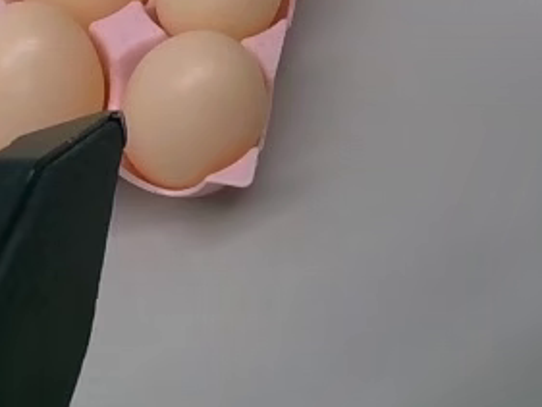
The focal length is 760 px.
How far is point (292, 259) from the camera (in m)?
0.204
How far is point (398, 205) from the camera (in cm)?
21.6
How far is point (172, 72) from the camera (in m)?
0.202
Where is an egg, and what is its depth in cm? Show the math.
Pixel: (195, 97)
Opposite edges: (156, 48), (225, 166)
Apparent span = √((225 - 156)² + (166 - 48)²) = 137 px
True span ≈ 3.7 cm
Depth = focal length · true span / apparent span = 760 · 3.7 / 137 = 20.5 cm
